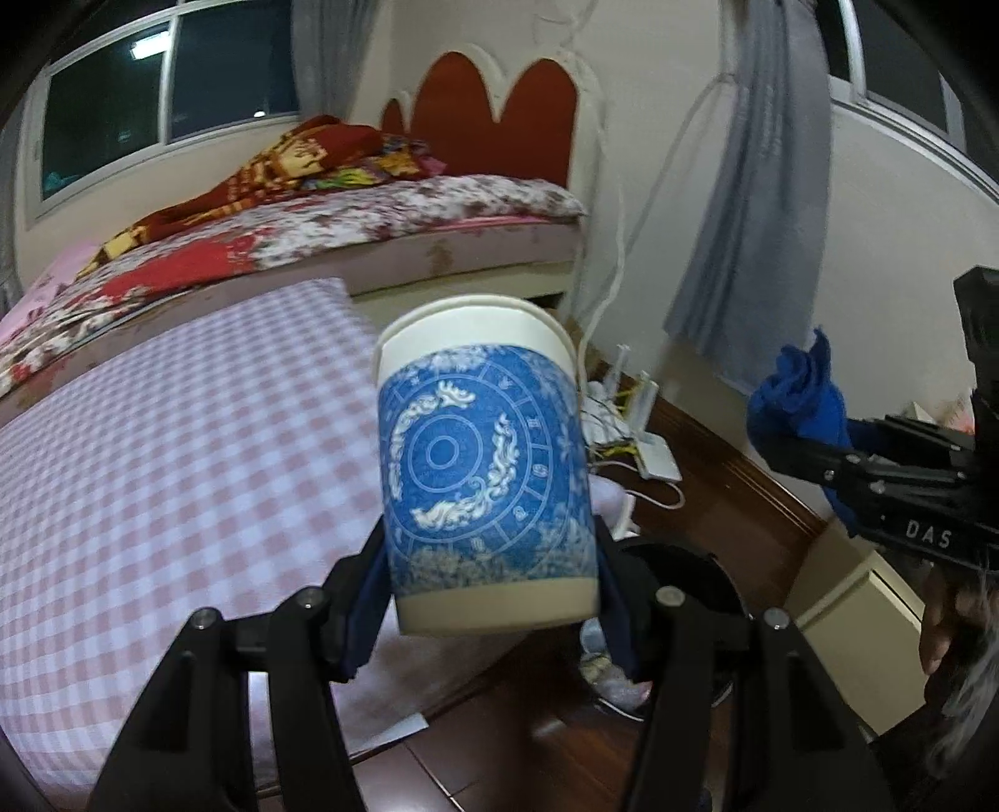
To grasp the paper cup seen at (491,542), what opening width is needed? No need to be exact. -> 5 centimeters
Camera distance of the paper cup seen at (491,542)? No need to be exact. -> 7 centimeters
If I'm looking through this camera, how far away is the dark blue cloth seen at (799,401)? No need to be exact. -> 12 centimeters
